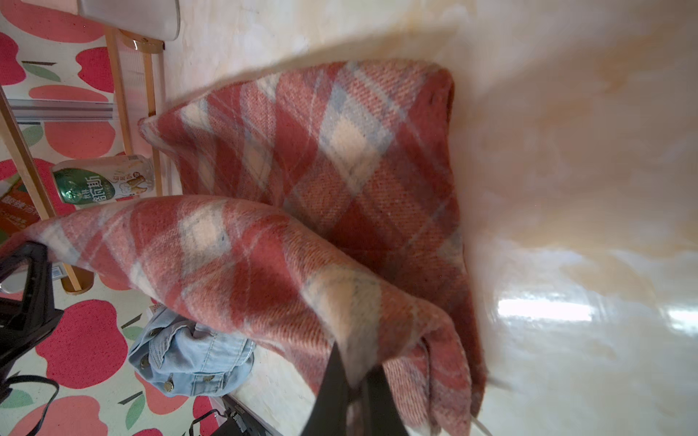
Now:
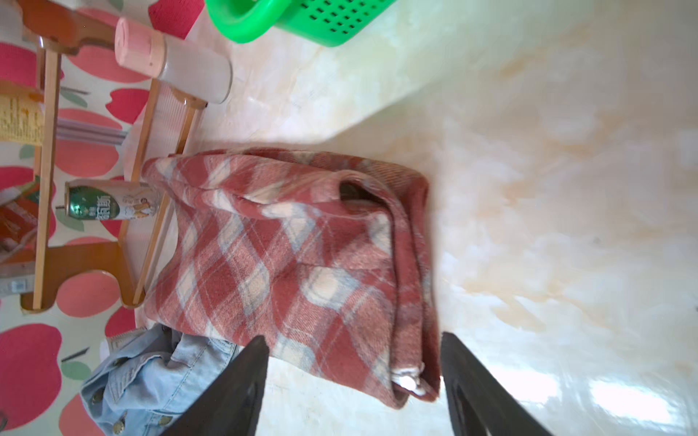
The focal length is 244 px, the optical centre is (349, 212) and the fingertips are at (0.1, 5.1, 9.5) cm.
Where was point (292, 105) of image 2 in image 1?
[248, 13]
